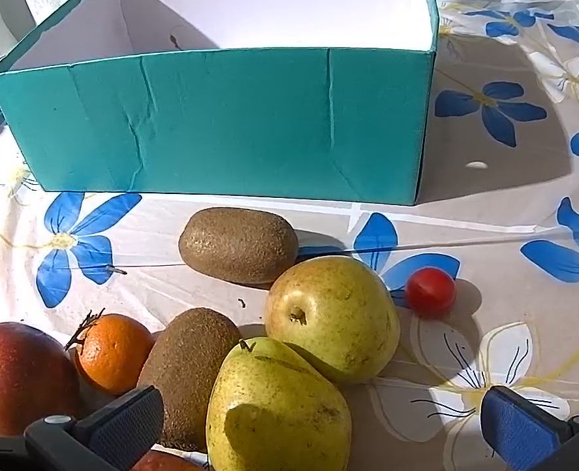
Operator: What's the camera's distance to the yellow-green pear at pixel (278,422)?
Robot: 16.6cm, roughly.
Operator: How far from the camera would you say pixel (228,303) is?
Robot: 27.0cm or so.
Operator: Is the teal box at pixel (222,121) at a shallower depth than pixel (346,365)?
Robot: no
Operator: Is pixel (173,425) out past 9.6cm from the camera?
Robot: yes
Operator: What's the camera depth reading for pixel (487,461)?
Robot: 19.7cm or so.
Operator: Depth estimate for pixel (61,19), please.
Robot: It's 34.6cm away.
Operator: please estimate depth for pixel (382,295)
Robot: I'd say 20.6cm.
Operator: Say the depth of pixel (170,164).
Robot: Depth: 31.0cm.
